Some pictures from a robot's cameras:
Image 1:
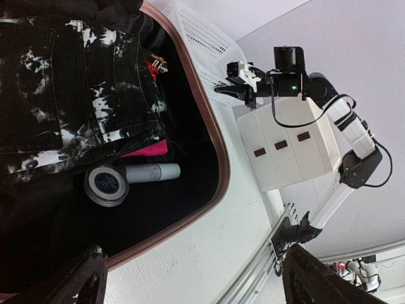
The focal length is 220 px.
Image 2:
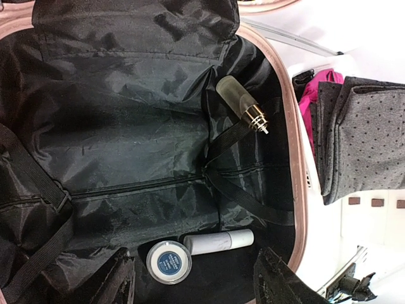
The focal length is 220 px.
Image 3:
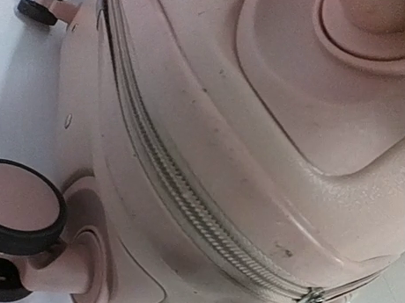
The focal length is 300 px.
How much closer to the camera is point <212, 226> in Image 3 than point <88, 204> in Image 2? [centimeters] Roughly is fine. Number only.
17

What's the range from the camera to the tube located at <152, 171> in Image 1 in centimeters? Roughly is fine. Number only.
35

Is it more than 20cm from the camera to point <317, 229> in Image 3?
No

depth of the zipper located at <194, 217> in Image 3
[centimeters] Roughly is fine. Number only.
9

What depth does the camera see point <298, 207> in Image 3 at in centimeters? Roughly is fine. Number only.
8

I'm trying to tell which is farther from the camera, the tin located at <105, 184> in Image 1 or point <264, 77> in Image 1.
point <264, 77> in Image 1

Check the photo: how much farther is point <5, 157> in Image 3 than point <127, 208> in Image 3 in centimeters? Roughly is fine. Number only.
8

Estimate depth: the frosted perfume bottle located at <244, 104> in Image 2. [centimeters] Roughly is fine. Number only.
31

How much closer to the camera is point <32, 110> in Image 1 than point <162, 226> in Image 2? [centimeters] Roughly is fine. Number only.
12

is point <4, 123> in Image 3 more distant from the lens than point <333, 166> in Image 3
Yes

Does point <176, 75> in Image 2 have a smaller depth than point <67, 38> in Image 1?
No

